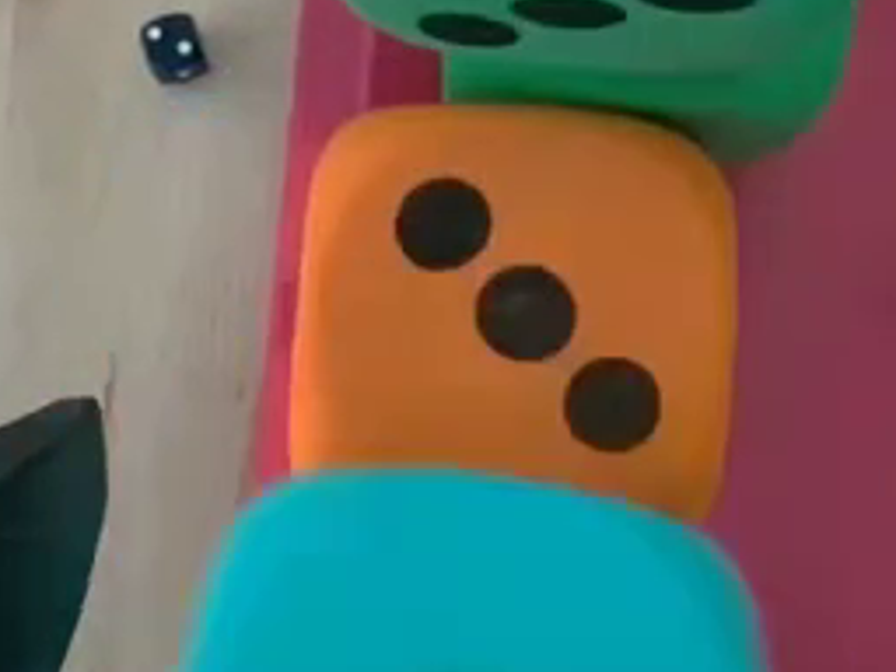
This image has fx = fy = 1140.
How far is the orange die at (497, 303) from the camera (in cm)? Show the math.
Physical span: about 7.8 cm
Endpoints: (299, 285), (734, 325)
Apparent span = sqrt((734 - 299)^2 + (325 - 285)^2) = 437 px
Depth = focal length * physical span / apparent span = 1140 * 7.8 / 437 = 20.3 cm
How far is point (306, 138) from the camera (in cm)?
28.6
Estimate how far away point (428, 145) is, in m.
0.205
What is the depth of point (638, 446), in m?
0.195
